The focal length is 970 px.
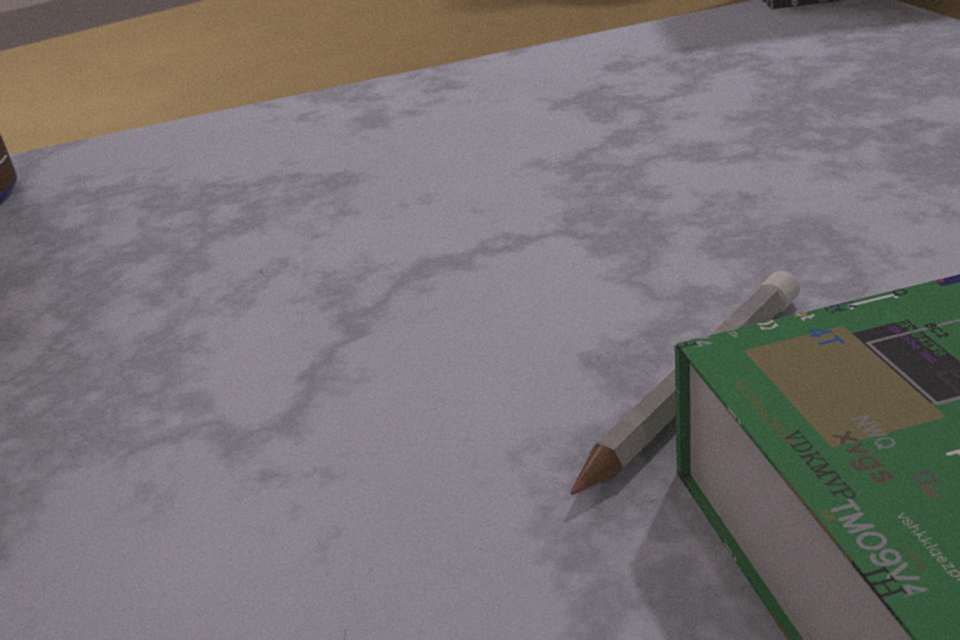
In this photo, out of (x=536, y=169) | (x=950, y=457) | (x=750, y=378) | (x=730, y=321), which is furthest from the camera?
(x=536, y=169)

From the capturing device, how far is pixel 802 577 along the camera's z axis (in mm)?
156

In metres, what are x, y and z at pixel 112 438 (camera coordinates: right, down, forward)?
(-0.089, 0.029, 0.235)

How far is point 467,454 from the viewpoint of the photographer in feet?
0.702

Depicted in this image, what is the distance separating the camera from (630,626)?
0.169m

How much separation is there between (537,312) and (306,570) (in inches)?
3.95

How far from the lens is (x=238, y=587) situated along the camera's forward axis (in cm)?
18.8

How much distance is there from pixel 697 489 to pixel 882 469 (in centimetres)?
5.1

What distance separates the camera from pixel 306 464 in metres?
0.218

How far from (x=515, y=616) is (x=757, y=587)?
1.70 inches

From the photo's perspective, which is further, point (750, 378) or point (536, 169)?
point (536, 169)

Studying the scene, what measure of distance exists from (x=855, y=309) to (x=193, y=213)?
0.238 metres

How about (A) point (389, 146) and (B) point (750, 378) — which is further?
(A) point (389, 146)

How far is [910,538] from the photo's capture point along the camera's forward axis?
0.135m

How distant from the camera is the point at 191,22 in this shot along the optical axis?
1.969 feet

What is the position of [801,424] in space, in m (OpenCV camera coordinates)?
(0.053, 0.017, 0.159)

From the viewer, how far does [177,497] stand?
213 millimetres
